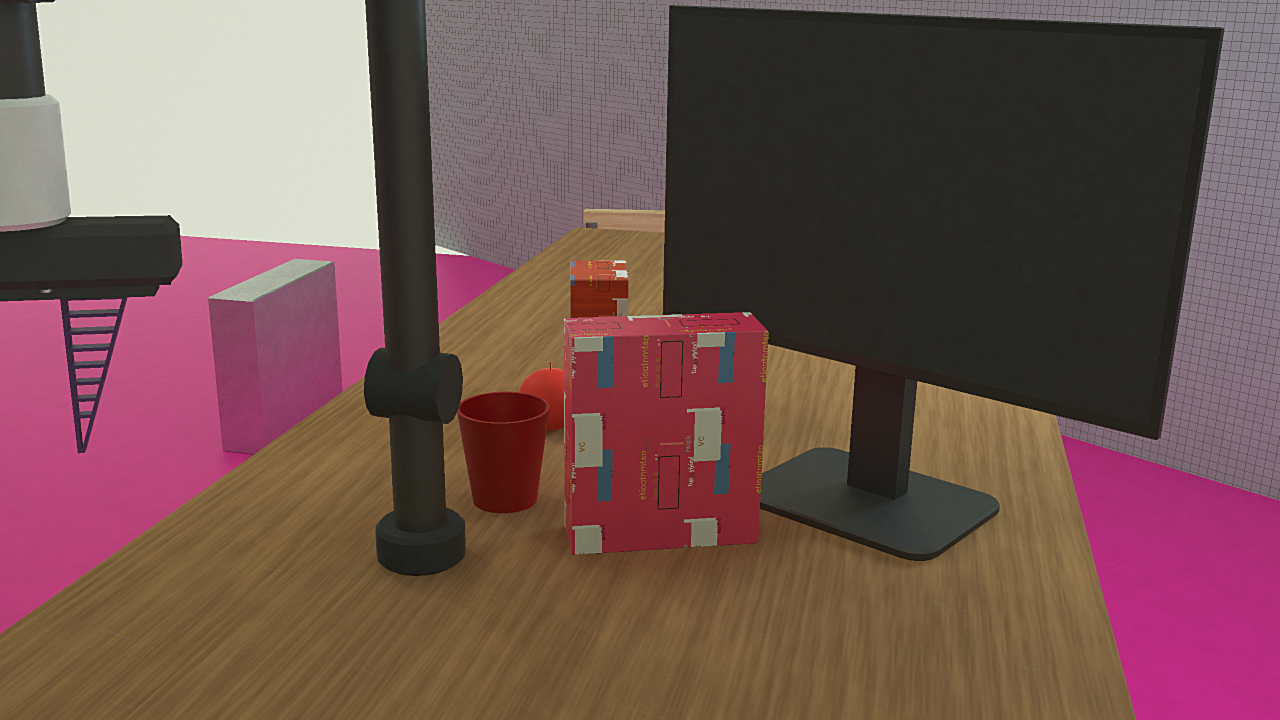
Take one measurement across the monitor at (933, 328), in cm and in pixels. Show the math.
Actual size ≈ 47.7 cm
Endpoints: (924, 560), (947, 16)
Size in pixels = √((947 − 924)² + (560 − 16)²) = 544 px
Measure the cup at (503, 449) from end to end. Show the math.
Actual size ≈ 12.3 cm
Endpoints: (503, 392), (503, 512)
Size in pixels = 512 − 392 = 120 px
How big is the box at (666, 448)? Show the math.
Actual size ≈ 21.3 cm
Endpoints: (666, 315), (666, 548)
Size in pixels = 548 − 315 = 233 px
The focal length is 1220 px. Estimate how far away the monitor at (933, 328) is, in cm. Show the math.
Distance from the camera = focal length × actual size ÷ size in pixels = 1220 × 47.7 ÷ 544 = 107.0 cm
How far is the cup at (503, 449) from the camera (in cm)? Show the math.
Distance from the camera = focal length × actual size ÷ size in pixels = 1220 × 12.3 ÷ 120 = 125.0 cm
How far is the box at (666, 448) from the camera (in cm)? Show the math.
Distance from the camera = focal length × actual size ÷ size in pixels = 1220 × 21.3 ÷ 233 = 111.5 cm
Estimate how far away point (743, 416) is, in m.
1.088
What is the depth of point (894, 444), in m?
1.189
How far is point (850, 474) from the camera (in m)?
1.231
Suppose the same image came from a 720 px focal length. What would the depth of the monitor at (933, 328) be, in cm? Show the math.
Distance from the camera = focal length × actual size ÷ size in pixels = 720 × 47.7 ÷ 544 = 63.1 cm
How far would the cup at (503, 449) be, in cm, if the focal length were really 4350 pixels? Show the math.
Distance from the camera = focal length × actual size ÷ size in pixels = 4350 × 12.3 ÷ 120 = 445.9 cm
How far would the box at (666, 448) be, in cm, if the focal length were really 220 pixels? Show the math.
Distance from the camera = focal length × actual size ÷ size in pixels = 220 × 21.3 ÷ 233 = 20.1 cm
